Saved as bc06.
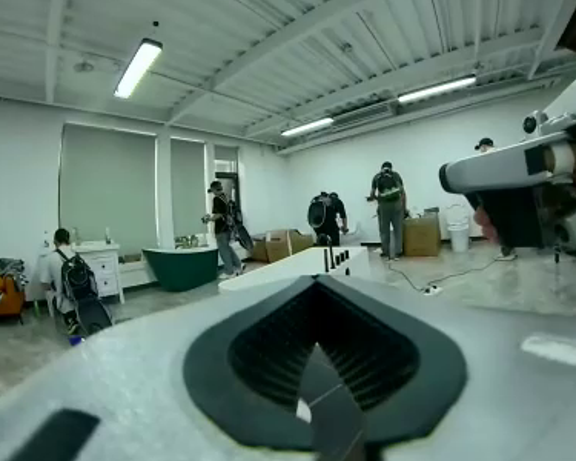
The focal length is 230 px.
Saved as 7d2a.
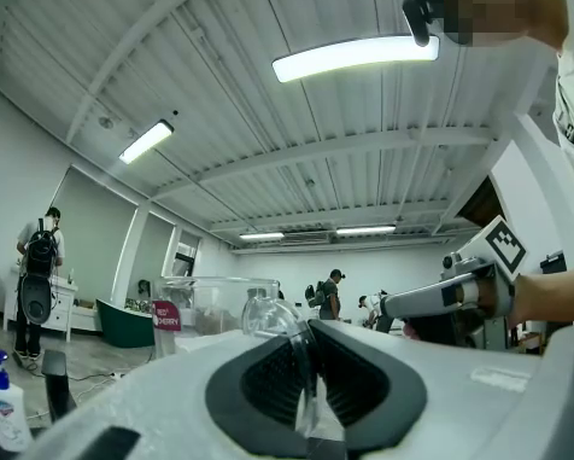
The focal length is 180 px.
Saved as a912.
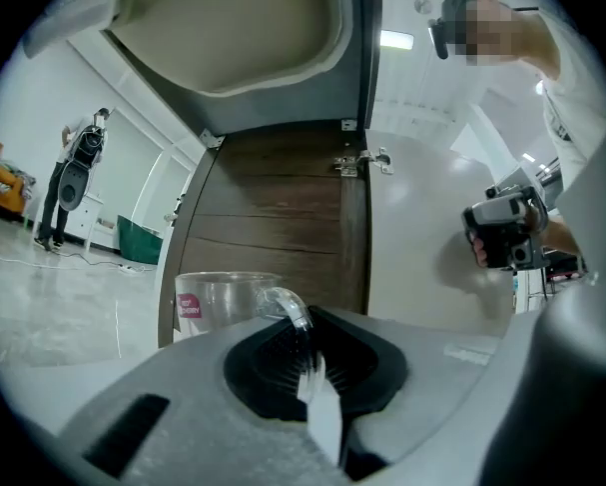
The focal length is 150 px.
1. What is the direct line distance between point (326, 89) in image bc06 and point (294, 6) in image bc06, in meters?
Approx. 1.89 meters
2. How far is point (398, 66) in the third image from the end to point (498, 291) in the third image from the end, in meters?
Approx. 3.16 meters
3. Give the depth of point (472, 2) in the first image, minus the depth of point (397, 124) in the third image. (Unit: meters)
-0.79 meters
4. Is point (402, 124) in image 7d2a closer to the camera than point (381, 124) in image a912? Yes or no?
Yes
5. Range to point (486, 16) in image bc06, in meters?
Approx. 1.28 meters
